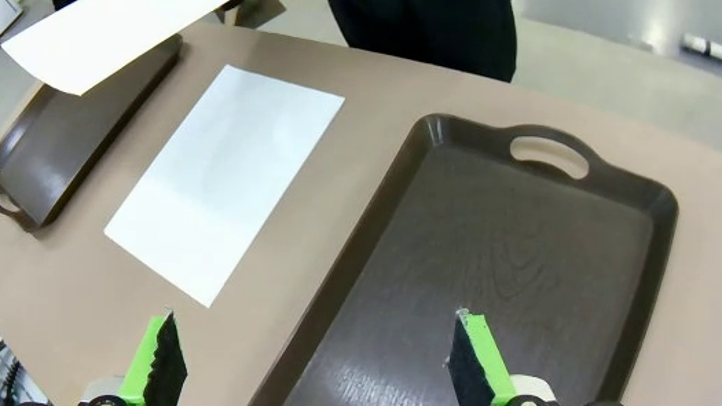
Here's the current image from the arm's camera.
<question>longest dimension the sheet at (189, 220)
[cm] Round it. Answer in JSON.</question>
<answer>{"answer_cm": 29}</answer>
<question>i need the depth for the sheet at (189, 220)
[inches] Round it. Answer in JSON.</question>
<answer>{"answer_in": 23}</answer>
